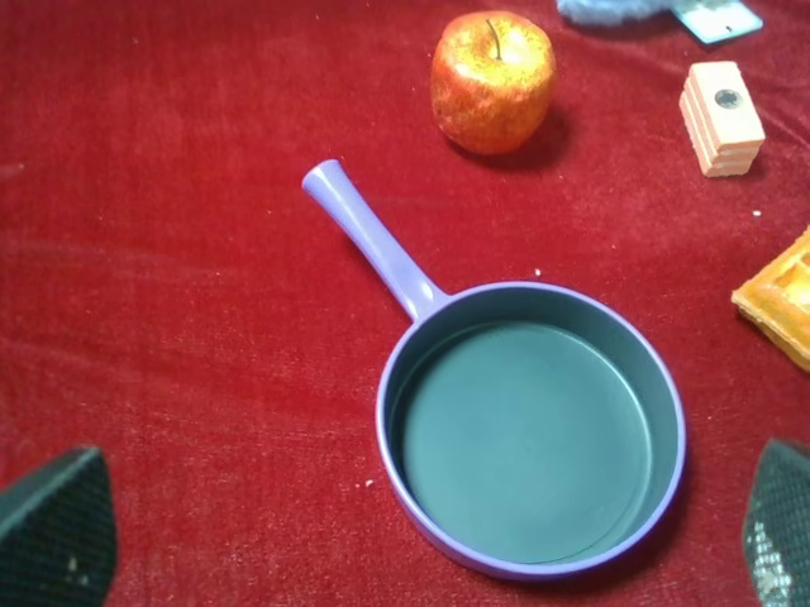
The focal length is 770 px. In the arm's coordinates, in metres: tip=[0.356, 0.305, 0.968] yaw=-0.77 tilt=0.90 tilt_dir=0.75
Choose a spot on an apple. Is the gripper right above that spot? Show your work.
Apple: at (494, 68)
Going straight down, the gripper lands: below the image
Error right in the image ~ 0.056 m
Error up in the image ~ 0.288 m
Image right, in the arm's axes = (cos(yaw), sin(yaw)) = (cos(-0.77), sin(-0.77)) = (0.718, -0.696)
Image up, in the arm's axes = (-sin(yaw), cos(yaw)) = (0.696, 0.718)
Move = error right * image right + error up * image up = 0.056 * (0.718, -0.696) + 0.288 * (0.696, 0.718) = (0.241, 0.168) m
Goal = tip + move = (0.356, 0.305) + (0.241, 0.168) = (0.597, 0.473) m
Distance to move = sqrt(0.241**2 + 0.168**2) = 0.294 m
Lined up (within 0.02 m)? 0.294 >= 0.02, so no
